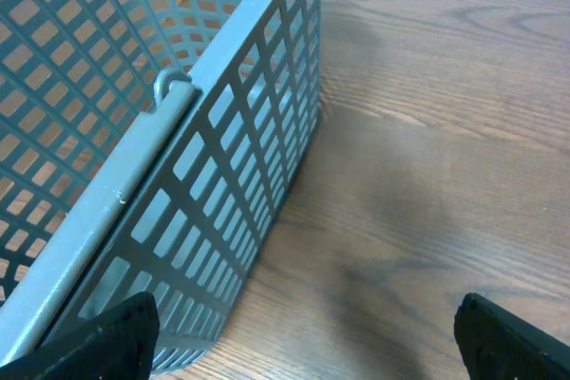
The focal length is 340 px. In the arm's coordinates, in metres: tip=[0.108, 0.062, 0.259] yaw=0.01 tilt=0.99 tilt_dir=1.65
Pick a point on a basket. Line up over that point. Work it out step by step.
Basket: pixel (146, 191)
Where the gripper would land: (332, 368)
Gap right in the image ≈ -0.059 m
Gap up in the image ≈ 0.044 m
Image right, in the arm's axes = (cos(yaw), sin(yaw)) = (cos(0.01), sin(0.01)) = (1.000, 0.010)
Image up, in the arm's axes = (-sin(yaw), cos(yaw)) = (-0.010, 1.000)
Move = gap right × image right + gap up × image up = -0.059 × (1.000, 0.010) + 0.044 × (-0.010, 1.000) = (-0.059, 0.043) m
Target = tip + move = (0.108, 0.062) + (-0.059, 0.043) = (0.049, 0.105) m
Distance to move = √((-0.059)² + 0.043²) = 0.073 m
Lined up before moving (within 0.02 m)? 0.073 ≥ 0.02, so no
